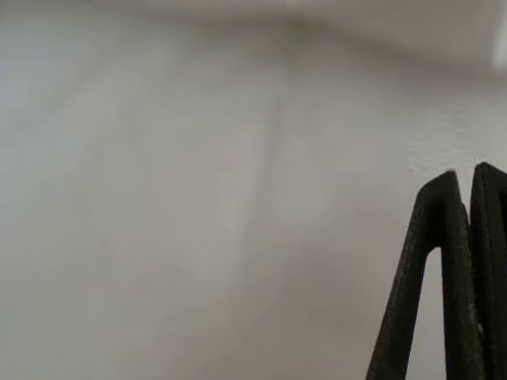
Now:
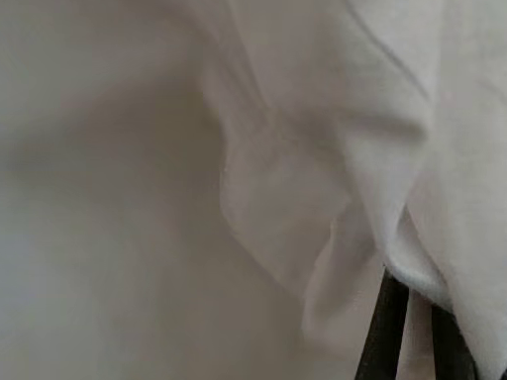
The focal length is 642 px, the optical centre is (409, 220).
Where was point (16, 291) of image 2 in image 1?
out of view
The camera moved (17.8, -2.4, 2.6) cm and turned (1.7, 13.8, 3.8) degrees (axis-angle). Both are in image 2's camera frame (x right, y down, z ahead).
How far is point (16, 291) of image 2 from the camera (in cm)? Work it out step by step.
Same point in image 1: out of view, so can't triangulate
Depth by eye ≈ 17.4 cm
